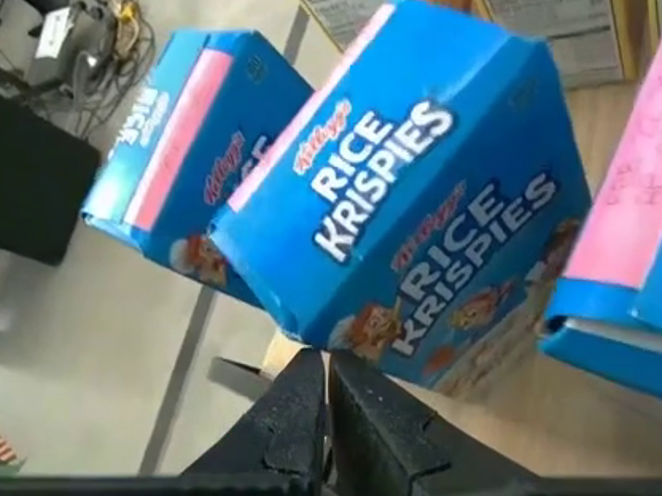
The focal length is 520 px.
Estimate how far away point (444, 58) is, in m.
0.096
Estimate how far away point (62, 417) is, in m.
1.987
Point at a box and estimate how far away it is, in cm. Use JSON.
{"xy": [395, 226], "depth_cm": 9.5}
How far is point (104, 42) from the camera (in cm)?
273.4
